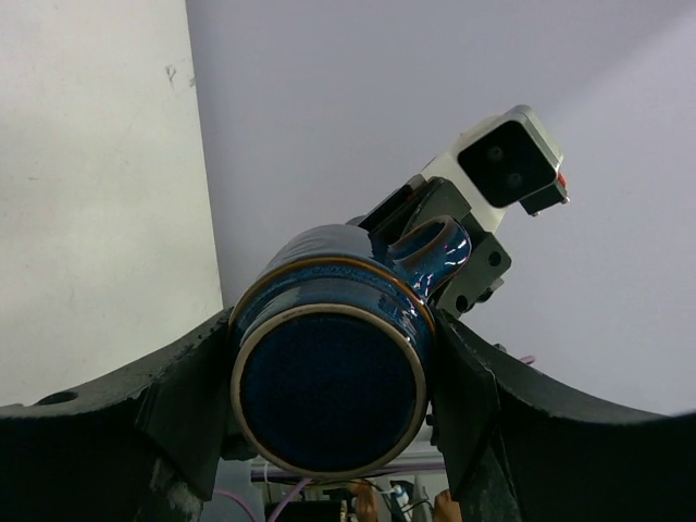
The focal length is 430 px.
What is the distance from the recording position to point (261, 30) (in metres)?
0.764

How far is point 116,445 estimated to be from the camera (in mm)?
70

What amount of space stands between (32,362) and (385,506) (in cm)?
74.1

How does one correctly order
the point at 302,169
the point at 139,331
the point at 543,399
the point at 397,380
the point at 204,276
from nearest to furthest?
the point at 543,399
the point at 397,380
the point at 139,331
the point at 204,276
the point at 302,169

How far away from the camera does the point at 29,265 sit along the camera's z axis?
356 millimetres

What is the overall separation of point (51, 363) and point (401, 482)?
2.504 ft

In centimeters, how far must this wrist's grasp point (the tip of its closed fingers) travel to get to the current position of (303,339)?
4.0

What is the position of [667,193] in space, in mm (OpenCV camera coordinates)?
(576, -132, 773)

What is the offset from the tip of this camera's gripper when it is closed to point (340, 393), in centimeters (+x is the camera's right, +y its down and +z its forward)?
(0.4, 1.0, -3.6)

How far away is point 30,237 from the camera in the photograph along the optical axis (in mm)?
359

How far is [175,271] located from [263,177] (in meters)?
0.275

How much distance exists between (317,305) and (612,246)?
848 mm

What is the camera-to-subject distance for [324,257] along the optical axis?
12.5cm

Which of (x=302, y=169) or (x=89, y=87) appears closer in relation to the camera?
(x=89, y=87)

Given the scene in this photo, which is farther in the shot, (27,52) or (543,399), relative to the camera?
(27,52)

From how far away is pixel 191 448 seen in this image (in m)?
0.099

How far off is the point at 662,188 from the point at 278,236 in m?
0.721

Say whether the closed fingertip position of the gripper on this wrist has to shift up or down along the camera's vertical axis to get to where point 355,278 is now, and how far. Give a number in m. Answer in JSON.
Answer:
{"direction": "up", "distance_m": 0.020}

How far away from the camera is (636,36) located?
734 mm

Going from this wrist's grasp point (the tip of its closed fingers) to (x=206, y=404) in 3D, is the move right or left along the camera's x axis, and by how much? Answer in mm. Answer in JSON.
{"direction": "left", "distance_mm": 30}

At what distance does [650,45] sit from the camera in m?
0.734

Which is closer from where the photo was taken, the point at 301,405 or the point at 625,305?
the point at 301,405

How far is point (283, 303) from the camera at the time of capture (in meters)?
0.111

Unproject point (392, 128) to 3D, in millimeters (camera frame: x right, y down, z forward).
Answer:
(68, -250, 781)

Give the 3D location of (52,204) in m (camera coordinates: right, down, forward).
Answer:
(-0.278, -0.055, 0.386)

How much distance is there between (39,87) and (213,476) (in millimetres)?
427

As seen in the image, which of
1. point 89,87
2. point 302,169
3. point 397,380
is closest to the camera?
point 397,380
